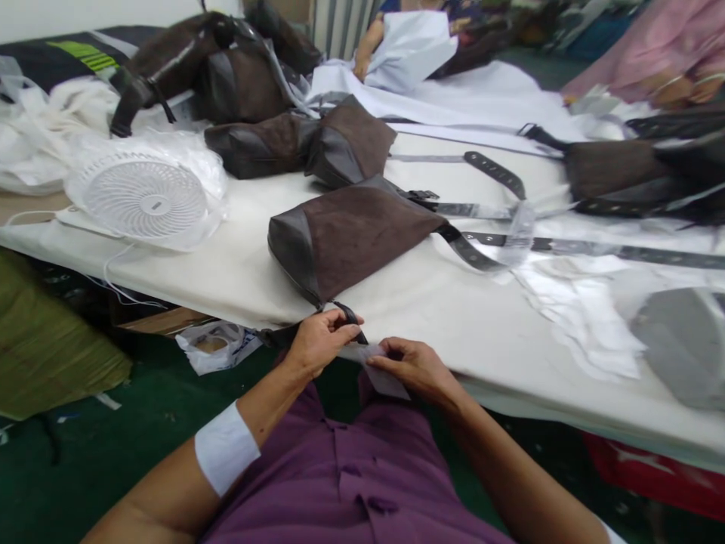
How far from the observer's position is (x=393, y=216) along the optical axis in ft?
1.381

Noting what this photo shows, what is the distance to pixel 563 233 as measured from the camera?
0.674m

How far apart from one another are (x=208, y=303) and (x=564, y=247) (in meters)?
0.746

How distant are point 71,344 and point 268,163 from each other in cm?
100.1

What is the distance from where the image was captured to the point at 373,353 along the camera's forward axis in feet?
1.125

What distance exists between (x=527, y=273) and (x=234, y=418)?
0.599 meters

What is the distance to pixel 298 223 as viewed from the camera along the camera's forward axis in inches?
13.92

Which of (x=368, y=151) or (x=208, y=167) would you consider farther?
(x=368, y=151)

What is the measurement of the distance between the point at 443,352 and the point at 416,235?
26.5 centimetres

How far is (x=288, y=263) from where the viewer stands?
345 millimetres

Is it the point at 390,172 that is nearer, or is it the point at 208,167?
the point at 208,167

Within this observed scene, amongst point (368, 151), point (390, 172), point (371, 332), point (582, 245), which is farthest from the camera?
point (390, 172)

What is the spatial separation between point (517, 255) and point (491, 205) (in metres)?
0.169

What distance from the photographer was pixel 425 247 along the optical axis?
0.545 meters

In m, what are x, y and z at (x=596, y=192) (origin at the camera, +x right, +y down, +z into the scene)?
(0.564, -0.263, 0.767)

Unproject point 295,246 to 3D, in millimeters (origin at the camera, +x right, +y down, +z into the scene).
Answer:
(-102, -51, 347)

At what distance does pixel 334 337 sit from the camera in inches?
11.59

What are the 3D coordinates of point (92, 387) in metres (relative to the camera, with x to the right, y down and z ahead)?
(-1.065, 0.621, 0.697)

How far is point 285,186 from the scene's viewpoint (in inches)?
23.27

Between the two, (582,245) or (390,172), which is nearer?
(582,245)

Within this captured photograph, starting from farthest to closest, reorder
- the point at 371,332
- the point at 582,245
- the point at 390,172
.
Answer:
the point at 390,172, the point at 582,245, the point at 371,332

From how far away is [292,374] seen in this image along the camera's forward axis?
0.842 ft

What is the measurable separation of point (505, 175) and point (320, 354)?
801 millimetres
